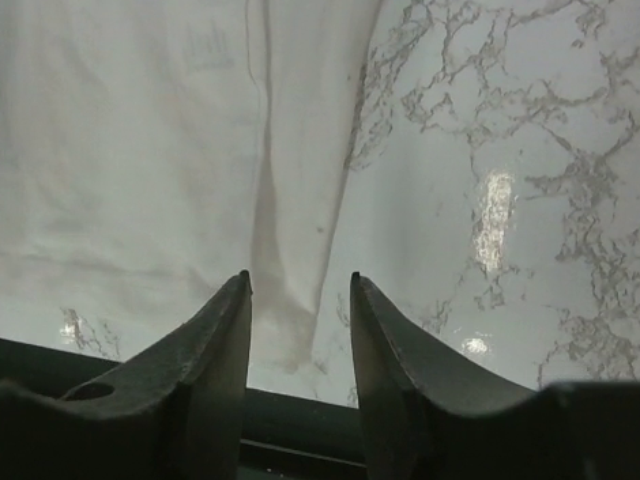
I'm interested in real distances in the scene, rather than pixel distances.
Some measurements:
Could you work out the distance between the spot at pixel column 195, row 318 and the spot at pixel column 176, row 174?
14.7 centimeters
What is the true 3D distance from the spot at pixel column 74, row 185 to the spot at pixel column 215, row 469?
20.5 centimeters
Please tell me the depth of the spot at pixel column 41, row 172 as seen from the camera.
25.6 centimeters
